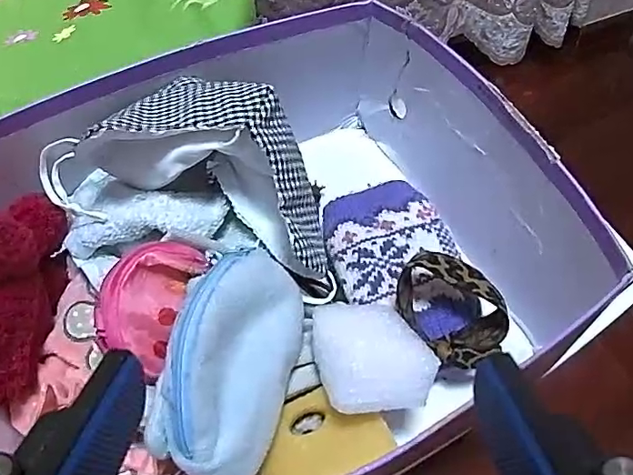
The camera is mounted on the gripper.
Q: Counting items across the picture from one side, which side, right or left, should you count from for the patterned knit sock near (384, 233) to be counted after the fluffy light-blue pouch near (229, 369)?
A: left
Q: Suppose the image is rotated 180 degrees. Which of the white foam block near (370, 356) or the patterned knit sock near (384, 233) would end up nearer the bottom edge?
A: the patterned knit sock
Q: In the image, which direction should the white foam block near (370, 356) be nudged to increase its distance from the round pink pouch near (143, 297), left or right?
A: right
